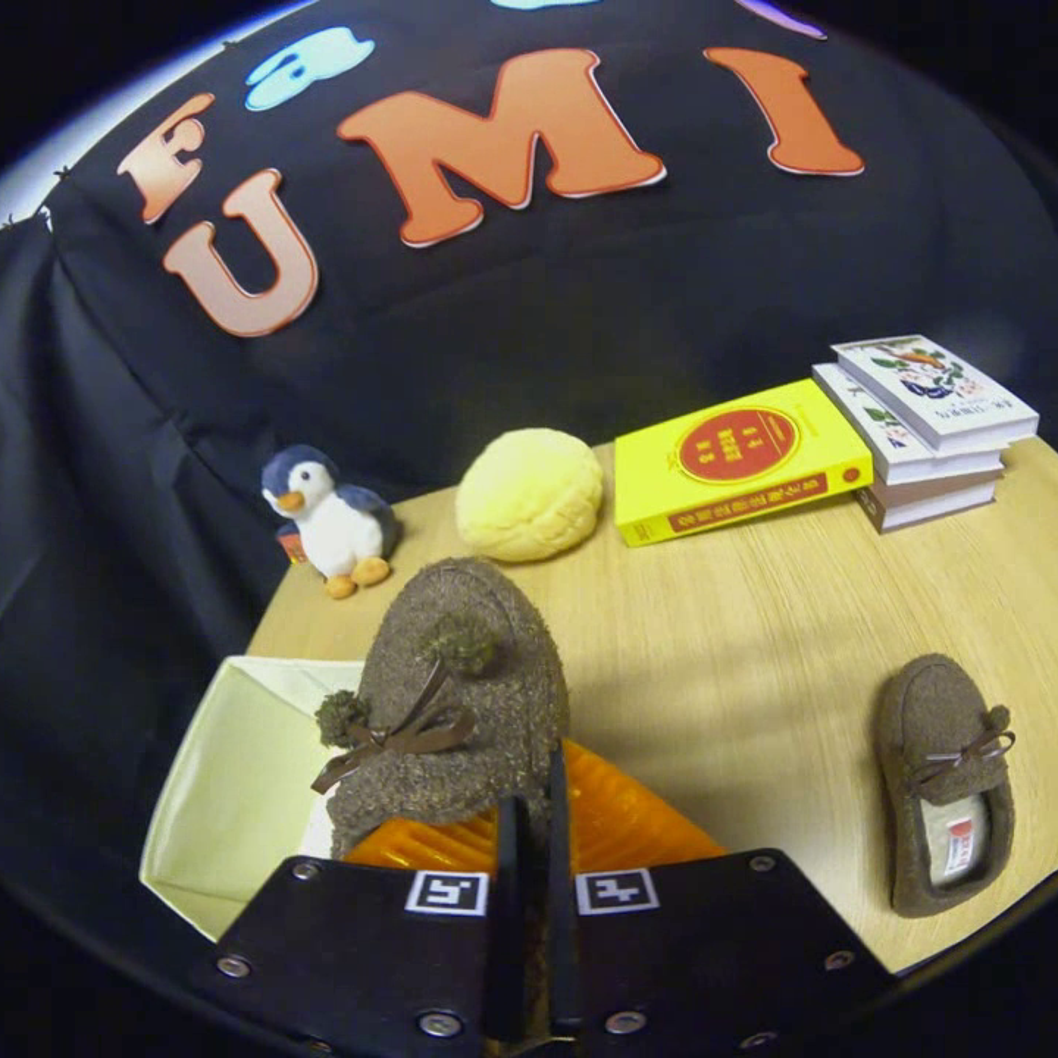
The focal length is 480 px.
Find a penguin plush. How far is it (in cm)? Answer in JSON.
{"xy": [331, 520], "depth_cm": 58.9}
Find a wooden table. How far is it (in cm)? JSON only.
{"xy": [757, 634], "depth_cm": 37.5}
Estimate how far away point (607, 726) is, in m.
0.37
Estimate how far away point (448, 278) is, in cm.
55.4
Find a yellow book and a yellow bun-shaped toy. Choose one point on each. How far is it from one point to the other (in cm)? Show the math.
Yellow book: pixel (736, 460), depth ≈ 45.9 cm
Yellow bun-shaped toy: pixel (531, 492), depth ≈ 48.0 cm
Offset in the image plane ≈ 21.5 cm
Depth offset = 48.0 - 45.9 = 2.1 cm
Straight-line distance = sqrt(offset in the image plane^2 + depth offset^2) = sqrt(21.5^2 + 2.1^2) = 21.6 cm
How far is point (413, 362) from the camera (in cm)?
67.3
